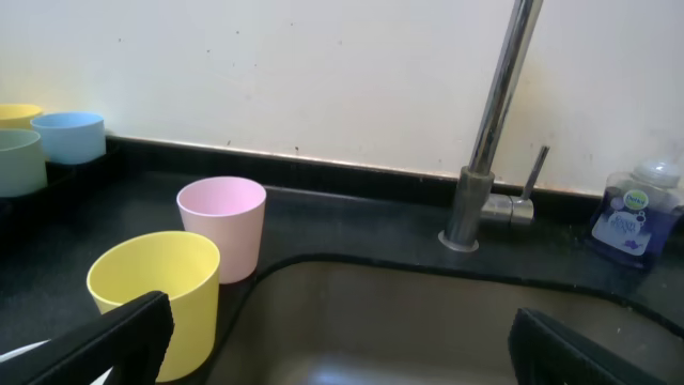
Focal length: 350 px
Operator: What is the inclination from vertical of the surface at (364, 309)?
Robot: approx. 5 degrees
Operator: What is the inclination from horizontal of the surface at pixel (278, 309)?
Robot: approx. 77 degrees
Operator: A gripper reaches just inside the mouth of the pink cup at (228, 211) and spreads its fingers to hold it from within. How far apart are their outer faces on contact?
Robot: approx. 0.068 m
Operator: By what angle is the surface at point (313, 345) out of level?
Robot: approx. 70 degrees
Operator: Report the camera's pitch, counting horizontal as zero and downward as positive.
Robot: approx. 26 degrees
